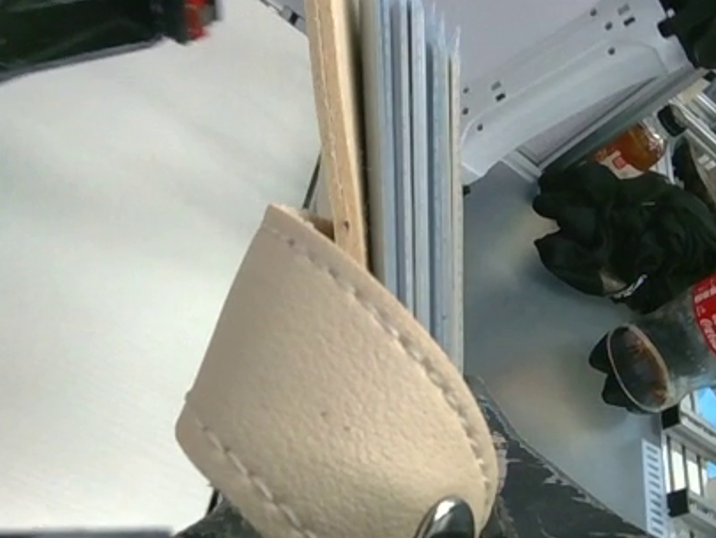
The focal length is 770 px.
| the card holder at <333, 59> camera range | 9 centimeters |
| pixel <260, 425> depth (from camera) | 7 centimeters |
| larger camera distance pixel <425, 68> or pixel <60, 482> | pixel <60, 482> |
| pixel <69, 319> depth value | 53 centimeters |
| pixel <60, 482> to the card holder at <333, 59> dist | 45 centimeters |
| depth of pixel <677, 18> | 50 centimeters |
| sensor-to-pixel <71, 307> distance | 53 centimeters |
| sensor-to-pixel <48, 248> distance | 54 centimeters |
